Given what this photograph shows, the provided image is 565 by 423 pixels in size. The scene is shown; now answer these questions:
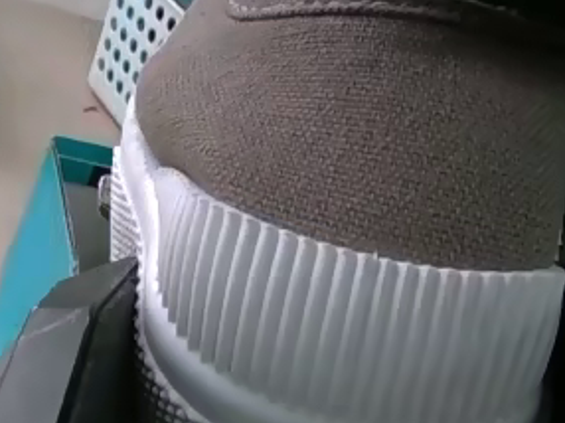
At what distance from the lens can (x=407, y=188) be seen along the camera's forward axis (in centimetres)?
7.4

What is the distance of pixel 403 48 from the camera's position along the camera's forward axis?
3.00 inches

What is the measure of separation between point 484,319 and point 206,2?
5.2cm

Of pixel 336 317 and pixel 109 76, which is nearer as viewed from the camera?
pixel 336 317

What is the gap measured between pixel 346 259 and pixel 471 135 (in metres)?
0.017

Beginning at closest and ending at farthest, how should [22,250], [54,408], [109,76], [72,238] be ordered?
[54,408]
[72,238]
[22,250]
[109,76]

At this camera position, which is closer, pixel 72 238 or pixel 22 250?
pixel 72 238

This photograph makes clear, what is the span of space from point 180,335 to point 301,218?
17 mm

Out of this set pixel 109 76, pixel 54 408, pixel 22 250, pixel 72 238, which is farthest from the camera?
pixel 109 76

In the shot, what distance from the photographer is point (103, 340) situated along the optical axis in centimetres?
7.6

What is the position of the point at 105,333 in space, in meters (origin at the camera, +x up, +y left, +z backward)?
(-0.012, 0.018, -0.077)

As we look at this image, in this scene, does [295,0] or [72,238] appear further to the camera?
[72,238]

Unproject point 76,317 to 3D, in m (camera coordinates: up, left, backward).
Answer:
(-0.011, 0.021, -0.078)

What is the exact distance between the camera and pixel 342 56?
7.9cm

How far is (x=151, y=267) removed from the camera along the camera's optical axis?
0.082 meters

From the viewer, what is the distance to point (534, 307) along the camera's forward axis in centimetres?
7.7

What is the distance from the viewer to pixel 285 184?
7.6 cm

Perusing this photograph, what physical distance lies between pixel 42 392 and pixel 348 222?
0.104ft

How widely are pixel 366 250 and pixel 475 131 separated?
15mm

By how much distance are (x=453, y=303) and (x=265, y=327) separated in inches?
0.68

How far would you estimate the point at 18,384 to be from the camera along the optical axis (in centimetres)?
6.8

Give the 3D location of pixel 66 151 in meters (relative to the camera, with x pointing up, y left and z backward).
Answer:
(0.022, 0.081, -0.290)

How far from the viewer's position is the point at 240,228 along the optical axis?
0.074m
